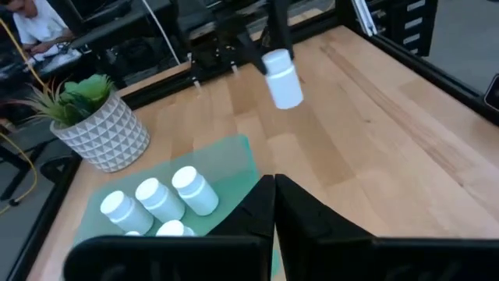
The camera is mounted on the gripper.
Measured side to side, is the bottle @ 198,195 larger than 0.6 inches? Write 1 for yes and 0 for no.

1

